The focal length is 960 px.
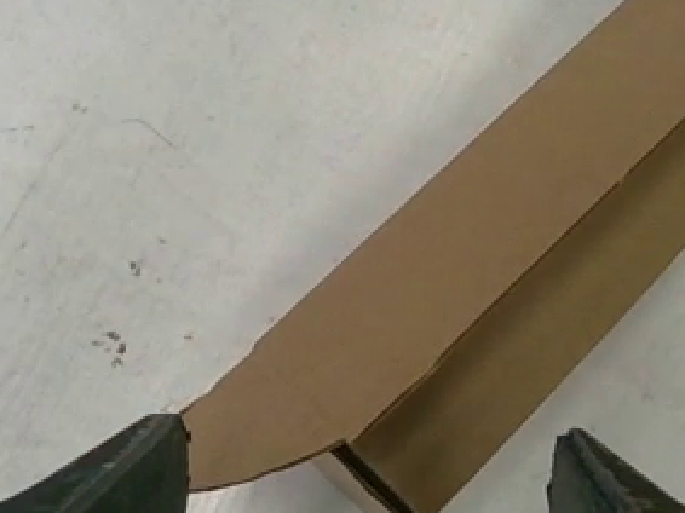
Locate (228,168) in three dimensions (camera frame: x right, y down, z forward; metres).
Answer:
(-0.037, -0.028, 0.318)

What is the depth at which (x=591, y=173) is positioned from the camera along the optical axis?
20.1cm

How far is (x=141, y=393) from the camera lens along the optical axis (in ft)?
0.974

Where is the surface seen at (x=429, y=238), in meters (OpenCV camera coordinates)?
(0.020, -0.004, 0.219)

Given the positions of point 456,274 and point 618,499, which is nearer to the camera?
point 618,499

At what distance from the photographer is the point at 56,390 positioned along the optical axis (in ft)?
0.973

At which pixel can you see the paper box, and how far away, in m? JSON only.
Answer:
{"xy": [596, 206], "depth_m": 0.192}

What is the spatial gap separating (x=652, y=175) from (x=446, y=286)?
5.8cm

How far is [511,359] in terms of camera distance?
210 mm

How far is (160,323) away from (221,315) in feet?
0.062

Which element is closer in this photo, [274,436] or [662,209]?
[274,436]

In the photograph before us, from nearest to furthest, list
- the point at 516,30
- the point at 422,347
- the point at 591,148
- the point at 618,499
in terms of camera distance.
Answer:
the point at 618,499
the point at 422,347
the point at 591,148
the point at 516,30

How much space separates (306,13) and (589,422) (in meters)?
0.167

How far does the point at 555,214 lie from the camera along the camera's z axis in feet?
0.641

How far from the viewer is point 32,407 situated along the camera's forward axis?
0.295m

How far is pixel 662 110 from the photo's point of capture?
205 mm

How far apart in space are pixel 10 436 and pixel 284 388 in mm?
132

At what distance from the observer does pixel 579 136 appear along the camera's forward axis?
0.217 meters
